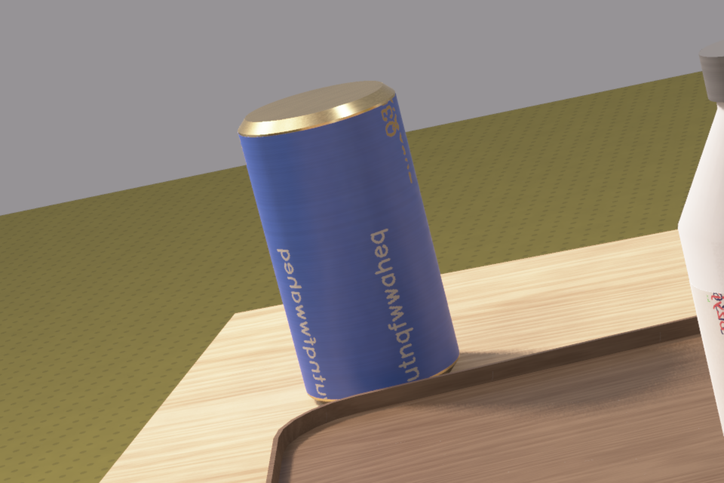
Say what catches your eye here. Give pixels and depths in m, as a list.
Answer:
- can (349,239): 0.930 m

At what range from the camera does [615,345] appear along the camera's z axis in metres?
0.925

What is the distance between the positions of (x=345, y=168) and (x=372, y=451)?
116mm

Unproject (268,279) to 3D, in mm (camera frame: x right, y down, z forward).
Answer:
(-180, 73, 4481)

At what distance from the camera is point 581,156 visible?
485.4 centimetres

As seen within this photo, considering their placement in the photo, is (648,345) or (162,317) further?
(162,317)

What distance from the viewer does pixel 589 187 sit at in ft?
14.973

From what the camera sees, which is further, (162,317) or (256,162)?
(162,317)

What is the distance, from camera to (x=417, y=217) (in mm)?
947

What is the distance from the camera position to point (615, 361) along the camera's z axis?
91.6cm

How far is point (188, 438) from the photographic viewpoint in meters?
0.968

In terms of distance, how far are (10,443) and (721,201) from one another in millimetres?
3262

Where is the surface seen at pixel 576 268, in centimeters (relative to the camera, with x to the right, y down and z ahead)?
(9.9, 1.2, 107.7)

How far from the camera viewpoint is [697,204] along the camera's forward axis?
2.139 feet

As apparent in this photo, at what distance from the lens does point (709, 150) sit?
2.141 ft

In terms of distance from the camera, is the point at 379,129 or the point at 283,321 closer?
the point at 379,129

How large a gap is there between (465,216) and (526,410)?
12.167ft

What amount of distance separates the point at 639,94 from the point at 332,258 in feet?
14.644
